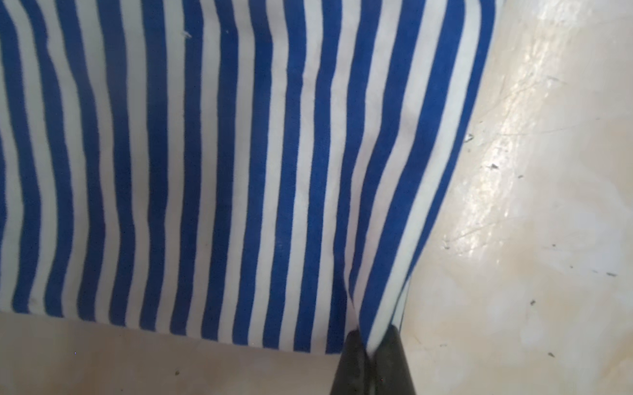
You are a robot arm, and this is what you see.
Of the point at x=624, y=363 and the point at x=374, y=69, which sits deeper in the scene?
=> The point at x=624, y=363.
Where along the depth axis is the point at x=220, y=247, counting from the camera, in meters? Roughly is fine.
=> 0.11 m.
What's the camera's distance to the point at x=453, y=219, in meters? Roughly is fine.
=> 0.10 m.
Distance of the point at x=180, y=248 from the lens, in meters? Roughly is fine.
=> 0.11 m.
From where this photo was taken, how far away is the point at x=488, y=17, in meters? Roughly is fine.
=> 0.08 m.
